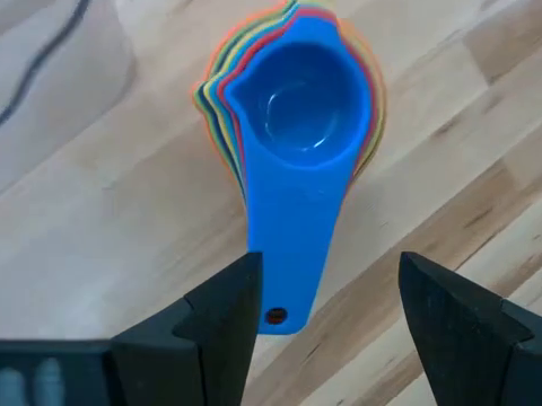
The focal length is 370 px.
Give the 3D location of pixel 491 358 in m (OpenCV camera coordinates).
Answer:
(0.039, 0.027, 0.060)

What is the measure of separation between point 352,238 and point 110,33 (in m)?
0.179

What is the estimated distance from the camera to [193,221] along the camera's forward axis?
8.46 inches

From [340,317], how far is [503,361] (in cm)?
18.2

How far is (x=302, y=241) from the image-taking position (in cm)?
15.3

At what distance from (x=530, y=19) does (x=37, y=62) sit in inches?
11.93

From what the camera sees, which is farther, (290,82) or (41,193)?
(41,193)

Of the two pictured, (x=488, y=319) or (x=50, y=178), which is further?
(x=50, y=178)

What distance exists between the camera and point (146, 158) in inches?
8.21

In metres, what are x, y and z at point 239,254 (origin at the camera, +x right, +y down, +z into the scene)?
(-0.018, 0.031, 0.220)

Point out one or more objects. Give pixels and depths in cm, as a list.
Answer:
- measuring cups (290, 107): 15.3 cm

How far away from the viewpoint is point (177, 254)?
215 millimetres

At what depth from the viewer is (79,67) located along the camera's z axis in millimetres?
200

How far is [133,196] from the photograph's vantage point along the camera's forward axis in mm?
209

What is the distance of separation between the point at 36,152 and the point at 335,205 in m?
0.159

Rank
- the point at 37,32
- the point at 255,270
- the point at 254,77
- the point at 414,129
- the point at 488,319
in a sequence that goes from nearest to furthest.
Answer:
the point at 488,319
the point at 255,270
the point at 254,77
the point at 37,32
the point at 414,129

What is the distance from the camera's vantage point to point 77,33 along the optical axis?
19.9 cm

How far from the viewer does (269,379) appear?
0.229 meters
